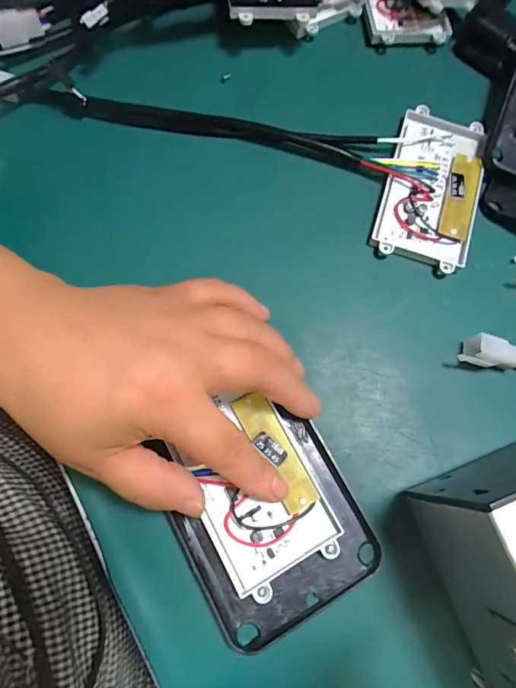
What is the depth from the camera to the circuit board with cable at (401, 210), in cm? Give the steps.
Edges: (45, 96), (471, 237)
True size across the view ≈ 30.1 cm
Size in the image = √((471 - 45)² + (237 - 96)²) = 449 px
Focal length ≈ 430 px
Depth = focal length · true size / size in the image = 430 · 30.1 / 449 = 28.8 cm
